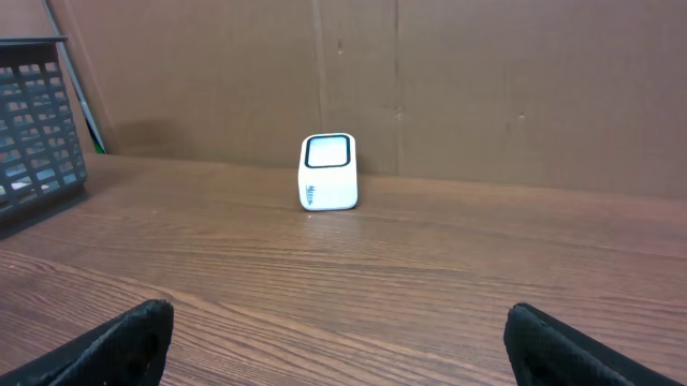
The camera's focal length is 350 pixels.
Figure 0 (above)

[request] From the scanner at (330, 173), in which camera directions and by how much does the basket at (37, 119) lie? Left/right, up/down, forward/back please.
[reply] Left 0.466 metres / up 0.087 metres / forward 0.024 metres
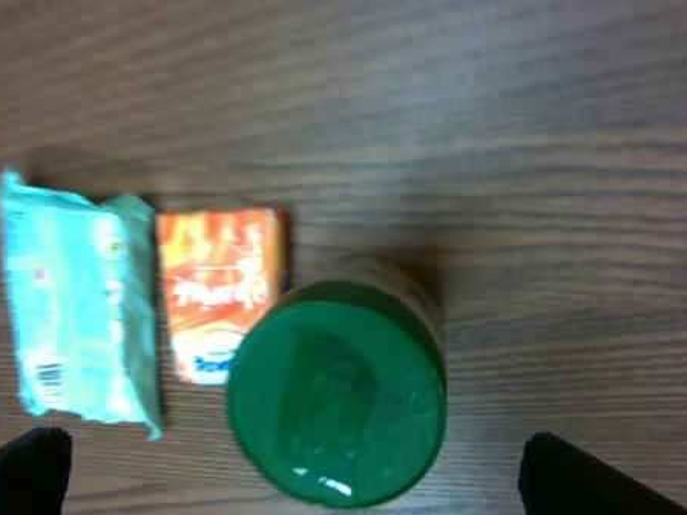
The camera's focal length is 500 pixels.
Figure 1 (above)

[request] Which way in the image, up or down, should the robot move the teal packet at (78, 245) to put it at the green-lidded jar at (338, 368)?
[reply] Down
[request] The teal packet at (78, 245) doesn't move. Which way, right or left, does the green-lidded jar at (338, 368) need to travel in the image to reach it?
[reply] Left
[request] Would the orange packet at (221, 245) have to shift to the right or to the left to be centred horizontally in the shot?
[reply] Right
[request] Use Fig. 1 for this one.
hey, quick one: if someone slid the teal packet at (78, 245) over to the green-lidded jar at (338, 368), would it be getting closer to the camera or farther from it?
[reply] Closer
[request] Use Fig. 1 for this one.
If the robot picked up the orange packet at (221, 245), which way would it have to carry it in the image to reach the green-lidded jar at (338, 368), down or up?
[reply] Down
